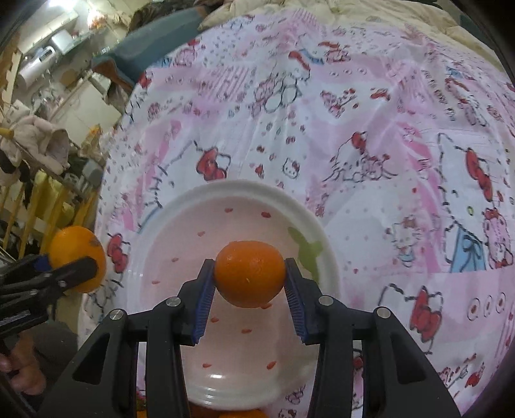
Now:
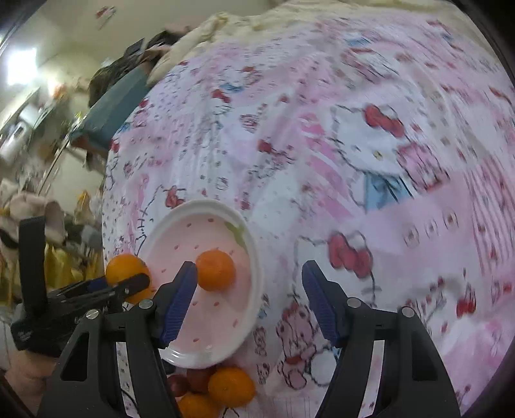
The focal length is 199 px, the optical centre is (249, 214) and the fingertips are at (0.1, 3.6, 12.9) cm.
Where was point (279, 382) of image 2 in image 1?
out of view
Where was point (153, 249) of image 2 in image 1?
[167, 226]
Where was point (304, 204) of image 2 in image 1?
[402, 243]
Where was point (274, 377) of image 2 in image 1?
out of view
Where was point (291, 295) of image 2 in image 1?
[357, 350]
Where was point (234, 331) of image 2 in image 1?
[268, 375]
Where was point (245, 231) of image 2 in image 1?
[325, 253]
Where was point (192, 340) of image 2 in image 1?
[202, 365]
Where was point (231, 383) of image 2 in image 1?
out of view
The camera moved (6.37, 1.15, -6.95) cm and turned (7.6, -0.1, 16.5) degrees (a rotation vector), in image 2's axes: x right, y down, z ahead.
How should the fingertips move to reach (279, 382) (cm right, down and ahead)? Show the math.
In image 1: out of view, so can't triangulate
Depth ≈ 12.6 cm
Right of the camera ≈ 2.6 cm
Down from the camera ≈ 14.6 cm
From the fingertips = (right, down, depth) − fingertips = (2.6, 14.6, 12.6) − (0.1, 3.6, 12.9) = (2.5, 11.0, -0.3) cm
Between the fingers? no
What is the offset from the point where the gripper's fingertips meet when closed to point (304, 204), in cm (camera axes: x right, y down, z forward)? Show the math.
In image 1: (402, 243)
Lens distortion: too large to triangulate
Depth ≈ 17.9 cm
Right of the camera = (x − centre x) × depth ÷ focal length = (304 − 249) × 17.9 ÷ 199 = 4.9 cm
Down from the camera = (y − centre y) × depth ÷ focal length = (204 − 214) × 17.9 ÷ 199 = -0.9 cm
From the fingertips = (right, down, depth) − fingertips = (4.9, -0.9, 17.9) − (0.1, 3.6, 12.9) = (4.8, -4.5, 5.0) cm
Between the fingers? no
